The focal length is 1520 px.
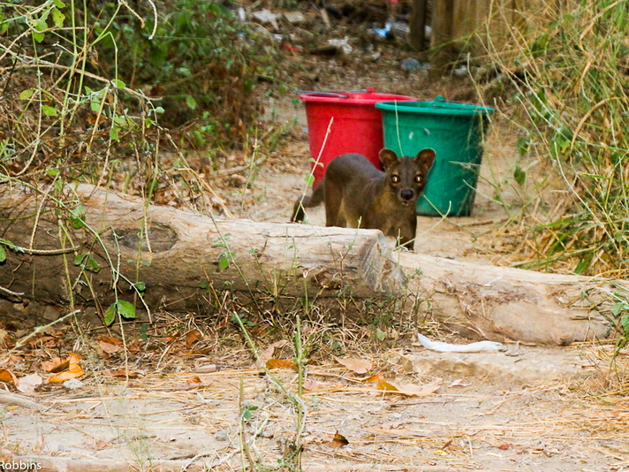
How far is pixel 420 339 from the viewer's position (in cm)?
719

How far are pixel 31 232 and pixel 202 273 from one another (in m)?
0.83

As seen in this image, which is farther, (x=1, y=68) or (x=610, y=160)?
(x=610, y=160)

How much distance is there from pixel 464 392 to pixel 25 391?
1.82m

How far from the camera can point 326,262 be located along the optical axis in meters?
7.04

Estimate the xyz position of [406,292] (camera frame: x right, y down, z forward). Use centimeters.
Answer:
(46, 28, 750)

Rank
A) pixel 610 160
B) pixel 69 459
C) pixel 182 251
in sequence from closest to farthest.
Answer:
pixel 69 459, pixel 182 251, pixel 610 160

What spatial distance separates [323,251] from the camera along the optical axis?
7.07 m

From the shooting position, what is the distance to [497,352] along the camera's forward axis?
7.03 m

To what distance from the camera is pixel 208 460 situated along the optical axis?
4.87 meters

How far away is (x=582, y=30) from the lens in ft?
31.9

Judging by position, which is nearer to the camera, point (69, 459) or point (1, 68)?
point (69, 459)

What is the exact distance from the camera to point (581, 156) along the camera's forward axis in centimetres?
930

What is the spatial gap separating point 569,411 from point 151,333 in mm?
2314

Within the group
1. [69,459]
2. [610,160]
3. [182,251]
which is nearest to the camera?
[69,459]

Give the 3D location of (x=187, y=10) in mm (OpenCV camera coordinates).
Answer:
(-1287, -2292, 15422)

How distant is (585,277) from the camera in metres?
7.55

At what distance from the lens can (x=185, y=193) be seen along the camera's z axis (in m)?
12.0

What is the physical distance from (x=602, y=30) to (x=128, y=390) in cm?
496

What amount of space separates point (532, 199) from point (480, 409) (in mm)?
6075

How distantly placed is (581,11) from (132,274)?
13.5ft

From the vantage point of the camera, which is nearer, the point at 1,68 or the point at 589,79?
the point at 1,68

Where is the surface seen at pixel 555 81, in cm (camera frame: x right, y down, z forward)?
(173, -111, 1095)
